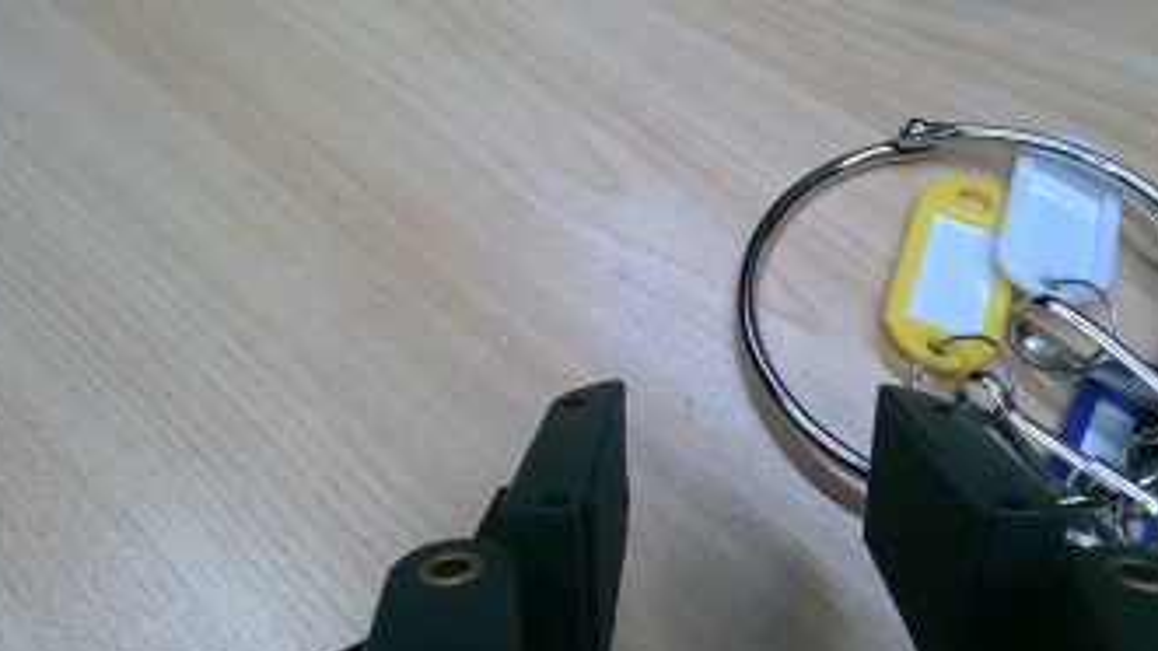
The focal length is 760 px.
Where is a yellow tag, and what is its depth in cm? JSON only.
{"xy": [949, 288], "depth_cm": 14.1}
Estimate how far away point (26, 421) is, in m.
0.130
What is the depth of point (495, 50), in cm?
17.1
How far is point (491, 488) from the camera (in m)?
0.127
